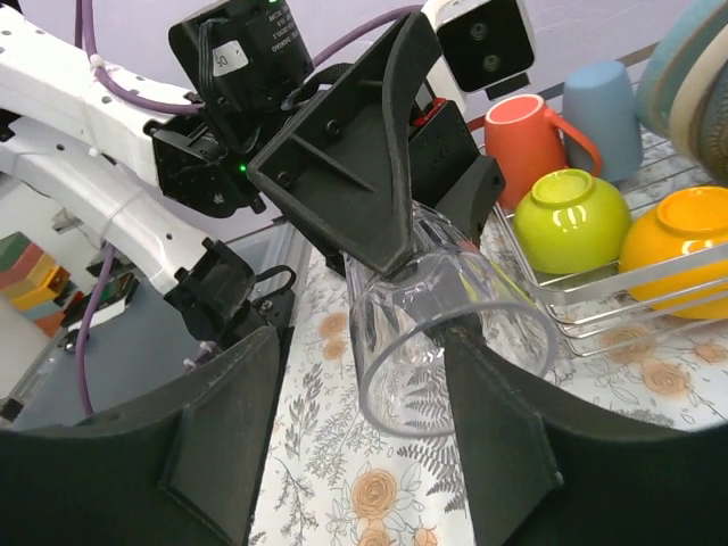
Prompt: In normalised coordinates running from -1 at the left edge to +1 at the right edge, is the light-blue cup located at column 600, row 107's horizontal coordinate negative or positive?
Response: positive

Prompt: Which half of the picture would contain the light-blue cup, left or right, after a flip that keeps the top and bottom edges where they are?
Response: left

